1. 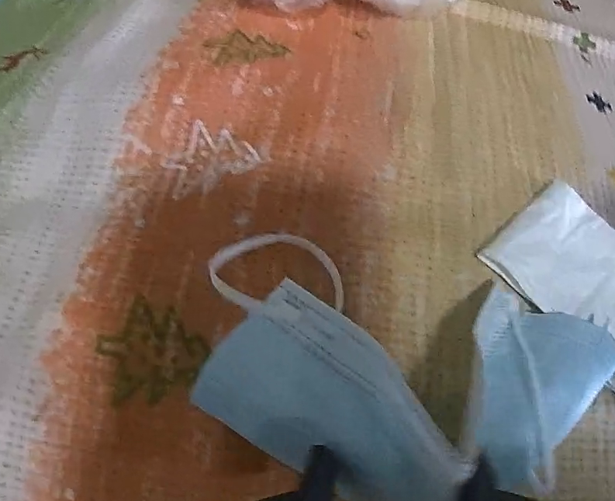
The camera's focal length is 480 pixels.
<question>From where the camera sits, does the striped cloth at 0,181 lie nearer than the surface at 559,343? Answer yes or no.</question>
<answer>No</answer>
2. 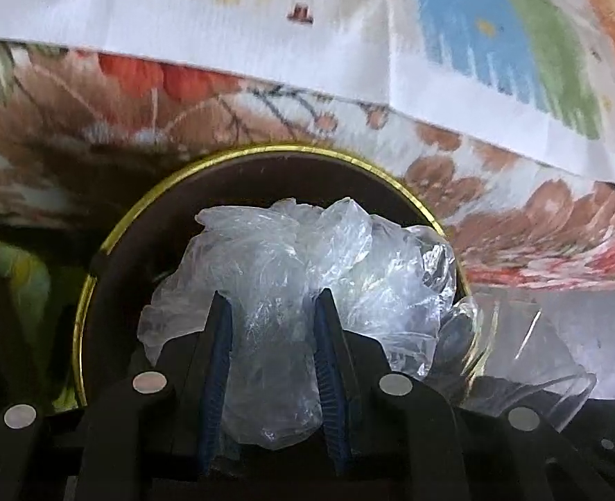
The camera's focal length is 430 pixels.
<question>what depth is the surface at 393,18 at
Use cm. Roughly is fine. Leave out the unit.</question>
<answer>23</answer>
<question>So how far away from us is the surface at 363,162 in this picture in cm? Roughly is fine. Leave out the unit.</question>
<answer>25</answer>
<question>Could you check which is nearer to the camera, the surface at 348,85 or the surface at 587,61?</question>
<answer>surface at 348,85</answer>
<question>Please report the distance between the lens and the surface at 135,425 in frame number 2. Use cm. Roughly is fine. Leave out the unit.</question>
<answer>6</answer>
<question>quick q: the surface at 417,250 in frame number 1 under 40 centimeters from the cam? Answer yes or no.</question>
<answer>Yes</answer>
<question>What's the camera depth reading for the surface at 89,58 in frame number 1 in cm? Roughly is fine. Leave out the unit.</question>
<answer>22</answer>
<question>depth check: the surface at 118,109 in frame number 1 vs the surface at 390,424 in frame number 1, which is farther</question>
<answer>surface at 118,109 in frame number 1</answer>
